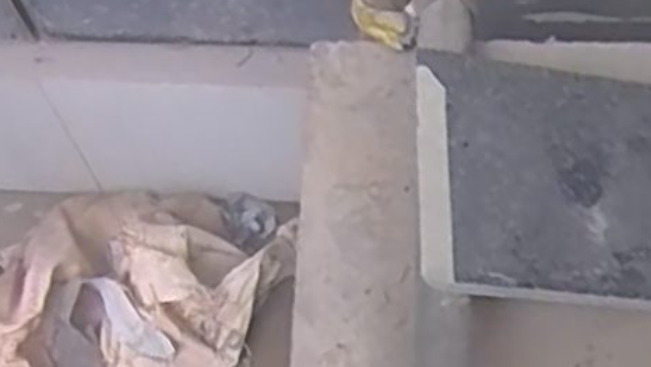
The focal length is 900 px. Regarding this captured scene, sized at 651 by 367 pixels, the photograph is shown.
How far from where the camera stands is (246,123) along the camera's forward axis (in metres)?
1.44

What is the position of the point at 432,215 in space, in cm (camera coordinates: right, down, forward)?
(8.0, 2.4, 67.3)

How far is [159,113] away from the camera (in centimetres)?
139.8

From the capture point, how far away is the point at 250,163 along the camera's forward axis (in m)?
1.54

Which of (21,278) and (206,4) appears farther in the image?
(21,278)

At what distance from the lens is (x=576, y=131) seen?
2.463ft

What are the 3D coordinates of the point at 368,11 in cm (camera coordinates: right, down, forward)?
(3.9, -15.6, 82.4)

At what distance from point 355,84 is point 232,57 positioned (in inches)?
20.89

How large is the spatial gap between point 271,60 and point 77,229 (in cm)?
47.9

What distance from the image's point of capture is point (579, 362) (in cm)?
70.2

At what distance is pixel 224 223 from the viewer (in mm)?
1572

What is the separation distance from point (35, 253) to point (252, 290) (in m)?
0.37

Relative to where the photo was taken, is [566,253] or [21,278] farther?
[21,278]

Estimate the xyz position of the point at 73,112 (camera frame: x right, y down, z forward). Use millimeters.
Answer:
(-390, -110, 1405)

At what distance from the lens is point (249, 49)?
1.32m

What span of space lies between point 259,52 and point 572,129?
66.7cm

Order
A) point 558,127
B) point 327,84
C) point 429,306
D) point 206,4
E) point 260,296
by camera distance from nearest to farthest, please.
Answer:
point 429,306, point 558,127, point 327,84, point 206,4, point 260,296

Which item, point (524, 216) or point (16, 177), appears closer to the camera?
point (524, 216)

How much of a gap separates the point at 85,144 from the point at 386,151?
2.699 ft

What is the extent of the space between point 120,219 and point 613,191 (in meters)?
1.04

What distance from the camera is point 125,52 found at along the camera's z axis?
1331 millimetres

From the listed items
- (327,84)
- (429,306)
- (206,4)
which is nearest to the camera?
(429,306)

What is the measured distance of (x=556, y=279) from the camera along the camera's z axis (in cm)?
68.2
